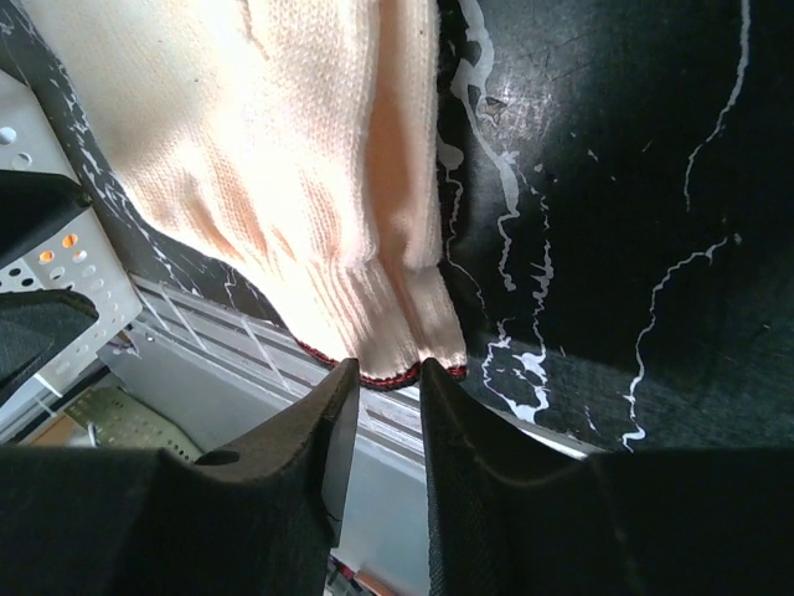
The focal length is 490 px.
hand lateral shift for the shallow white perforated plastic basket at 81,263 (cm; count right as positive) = -19.5
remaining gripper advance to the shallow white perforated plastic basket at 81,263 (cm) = 13.1
